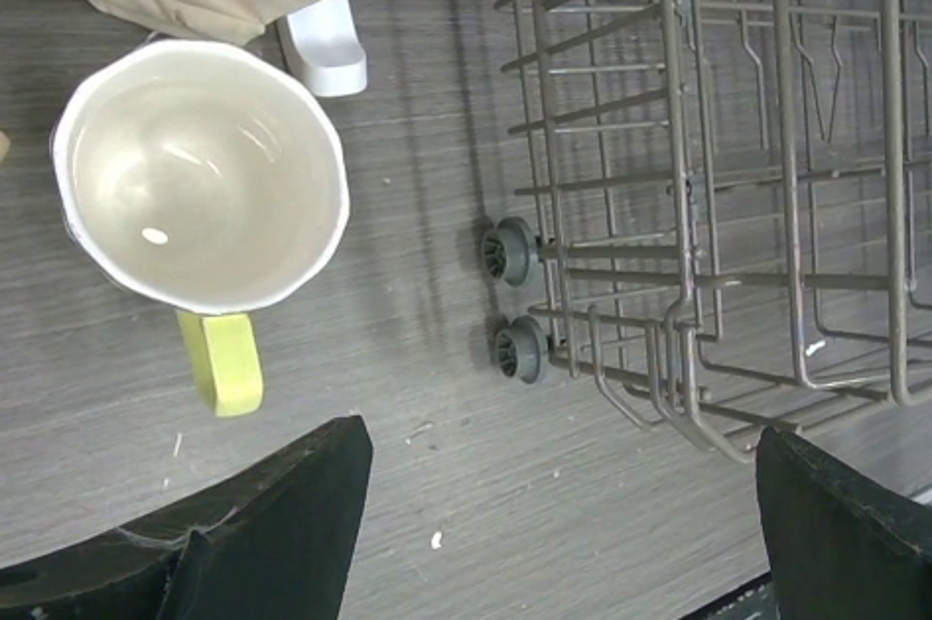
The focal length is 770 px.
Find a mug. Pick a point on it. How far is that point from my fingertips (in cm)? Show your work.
Where the fingertips would meet: pixel (559, 435), depth ≈ 14.9 cm
Mug: pixel (201, 178), depth ≈ 31.7 cm
Ahead = object depth - fingertip depth = 31.7 - 14.9 = 16.8 cm
Right of the fingertips ≈ -15.1 cm
Down from the fingertips ≈ -8.7 cm
Straight-line distance = √(ahead² + right² + down²) = √(16.8² + (-15.1)² + (-8.7)²) = 24.2 cm
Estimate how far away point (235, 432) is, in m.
0.347
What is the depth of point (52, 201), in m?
0.301
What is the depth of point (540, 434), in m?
0.439
